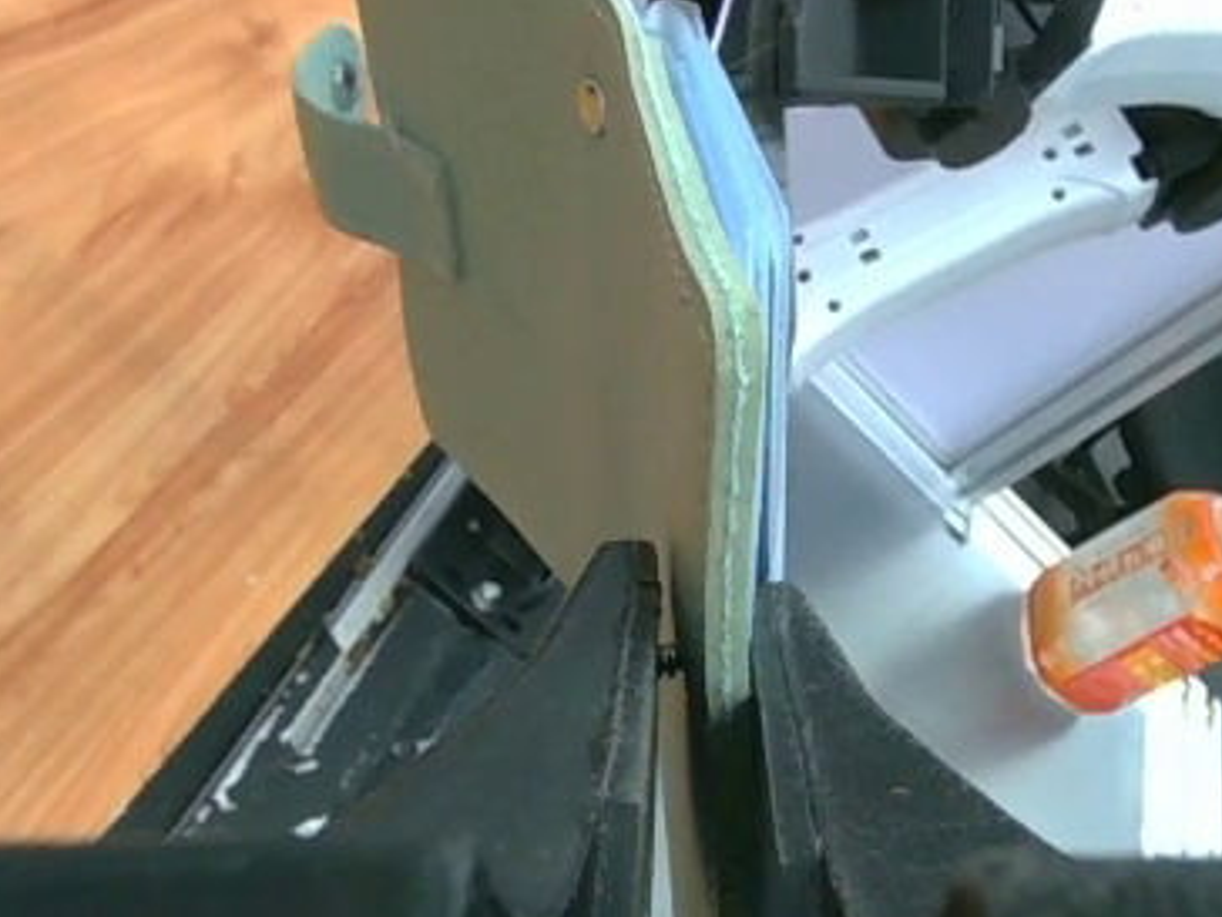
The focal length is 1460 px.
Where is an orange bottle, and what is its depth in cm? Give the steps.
Pixel: (1156, 596)
Endpoints: (1141, 515), (1218, 661)
Span in pixels = sqrt((1218 - 1141)^2 + (661 - 515)^2) = 165 px
Real span ≈ 9.9 cm
Distance = focal length * real span / span in pixels = 1460 * 9.9 / 165 = 87.6 cm
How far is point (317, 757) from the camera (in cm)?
55.6
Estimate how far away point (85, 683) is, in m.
0.507
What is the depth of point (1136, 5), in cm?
47.9
